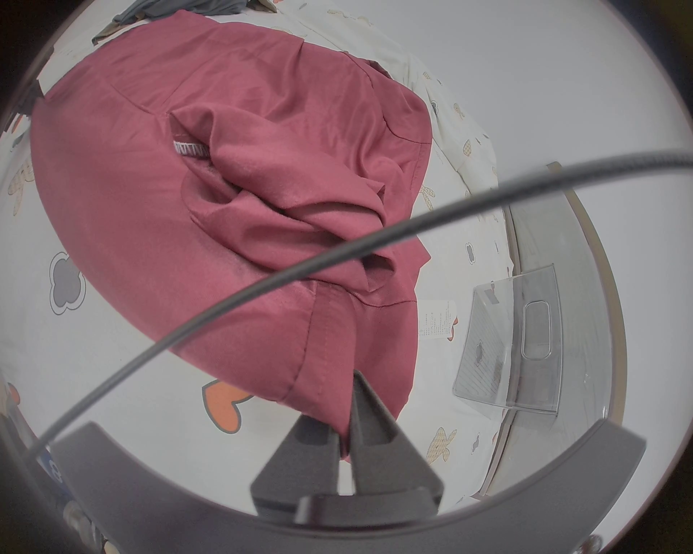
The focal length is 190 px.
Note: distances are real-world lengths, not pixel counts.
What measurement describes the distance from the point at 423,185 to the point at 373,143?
5.45 inches

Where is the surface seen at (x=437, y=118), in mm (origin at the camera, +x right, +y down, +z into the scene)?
(227, -393, 345)

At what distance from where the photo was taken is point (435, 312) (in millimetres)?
231

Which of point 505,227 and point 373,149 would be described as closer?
point 373,149

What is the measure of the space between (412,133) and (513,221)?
37.82 inches

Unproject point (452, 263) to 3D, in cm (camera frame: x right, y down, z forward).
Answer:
(17.4, -2.2, 28.1)

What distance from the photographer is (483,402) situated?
0.280 m

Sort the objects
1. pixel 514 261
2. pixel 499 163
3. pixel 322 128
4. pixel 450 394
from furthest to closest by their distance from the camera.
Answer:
pixel 499 163 → pixel 514 261 → pixel 450 394 → pixel 322 128

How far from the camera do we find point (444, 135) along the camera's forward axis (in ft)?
1.172

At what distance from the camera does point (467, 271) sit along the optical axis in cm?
31.5

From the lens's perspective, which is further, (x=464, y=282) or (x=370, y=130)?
(x=464, y=282)

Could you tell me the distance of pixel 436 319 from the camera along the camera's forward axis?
22.9 centimetres

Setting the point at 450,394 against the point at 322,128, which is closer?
the point at 322,128

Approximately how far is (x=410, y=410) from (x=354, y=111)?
34.4 cm

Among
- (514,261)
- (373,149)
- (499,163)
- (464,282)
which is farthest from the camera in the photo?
(499,163)

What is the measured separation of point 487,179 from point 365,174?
45.3cm

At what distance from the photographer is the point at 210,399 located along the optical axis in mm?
90

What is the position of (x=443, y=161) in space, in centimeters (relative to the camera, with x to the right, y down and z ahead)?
(23.2, -27.5, 37.0)

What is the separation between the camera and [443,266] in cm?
26.2

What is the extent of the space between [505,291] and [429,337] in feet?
0.621

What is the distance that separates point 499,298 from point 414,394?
0.764 feet

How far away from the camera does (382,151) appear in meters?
0.198

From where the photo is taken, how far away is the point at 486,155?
475mm
